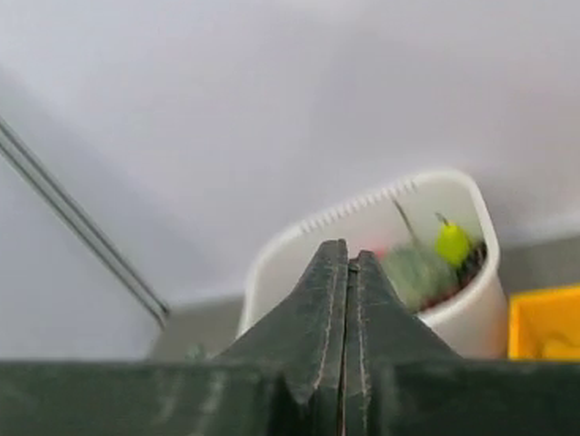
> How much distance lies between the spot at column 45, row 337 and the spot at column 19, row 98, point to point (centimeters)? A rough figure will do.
~39 centimeters
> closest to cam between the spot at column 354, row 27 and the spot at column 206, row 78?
The spot at column 354, row 27
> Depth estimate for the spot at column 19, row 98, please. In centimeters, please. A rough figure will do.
~103 centimeters
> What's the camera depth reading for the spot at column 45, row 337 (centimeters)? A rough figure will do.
~108 centimeters
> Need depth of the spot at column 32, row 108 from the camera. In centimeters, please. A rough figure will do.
~103 centimeters
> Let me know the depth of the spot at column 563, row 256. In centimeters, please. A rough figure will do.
~81 centimeters
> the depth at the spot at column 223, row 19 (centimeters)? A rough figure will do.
~82 centimeters
